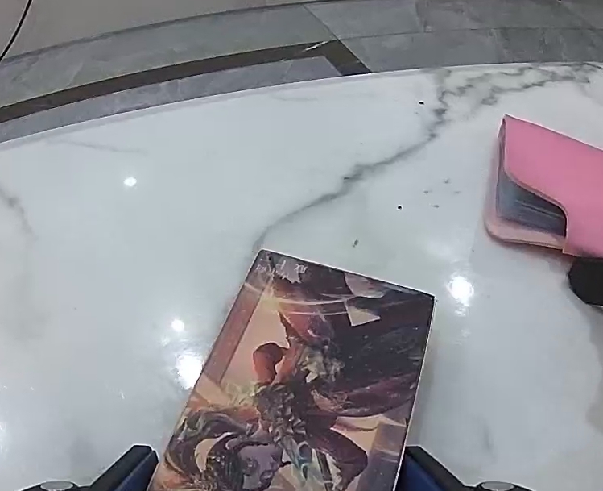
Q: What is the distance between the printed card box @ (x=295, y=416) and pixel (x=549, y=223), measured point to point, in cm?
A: 14 centimeters.
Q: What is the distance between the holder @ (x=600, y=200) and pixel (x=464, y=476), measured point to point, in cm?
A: 13 centimeters.
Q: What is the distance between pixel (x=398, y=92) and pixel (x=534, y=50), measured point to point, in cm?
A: 114 centimeters.
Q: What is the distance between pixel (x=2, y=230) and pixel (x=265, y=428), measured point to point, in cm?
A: 15 centimeters.
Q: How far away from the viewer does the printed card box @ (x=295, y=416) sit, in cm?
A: 14 centimeters.
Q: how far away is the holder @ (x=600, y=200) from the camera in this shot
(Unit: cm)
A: 22 centimeters.
